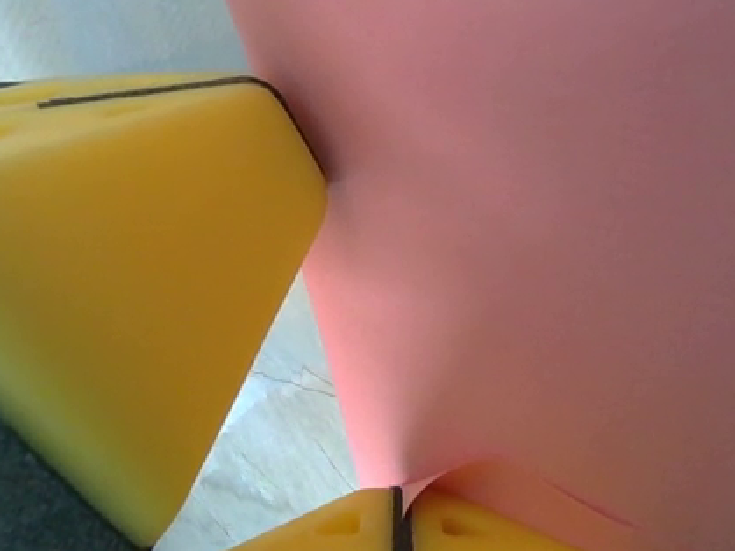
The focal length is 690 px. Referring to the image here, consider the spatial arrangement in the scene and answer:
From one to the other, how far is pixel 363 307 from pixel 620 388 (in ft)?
0.111

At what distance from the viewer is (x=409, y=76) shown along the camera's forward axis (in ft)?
0.192

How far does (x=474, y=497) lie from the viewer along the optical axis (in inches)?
3.28

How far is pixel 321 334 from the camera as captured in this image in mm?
95

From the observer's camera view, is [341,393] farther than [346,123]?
Yes

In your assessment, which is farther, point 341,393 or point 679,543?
point 341,393

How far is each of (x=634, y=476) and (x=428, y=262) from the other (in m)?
0.027

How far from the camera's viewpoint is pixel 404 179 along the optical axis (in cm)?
6.6

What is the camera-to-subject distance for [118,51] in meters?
0.106

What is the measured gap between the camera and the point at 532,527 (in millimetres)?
77

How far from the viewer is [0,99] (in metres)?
0.074

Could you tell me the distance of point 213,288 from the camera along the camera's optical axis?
6.0 centimetres

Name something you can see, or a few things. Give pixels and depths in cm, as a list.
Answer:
- paper (630,160): 4.7 cm

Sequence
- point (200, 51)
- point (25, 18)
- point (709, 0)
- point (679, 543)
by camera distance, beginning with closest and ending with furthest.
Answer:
point (709, 0)
point (679, 543)
point (200, 51)
point (25, 18)

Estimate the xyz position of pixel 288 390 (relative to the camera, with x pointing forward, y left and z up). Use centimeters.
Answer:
(11.5, 1.3, -1.9)

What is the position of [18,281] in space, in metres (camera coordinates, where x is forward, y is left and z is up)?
(0.047, 0.023, 0.000)
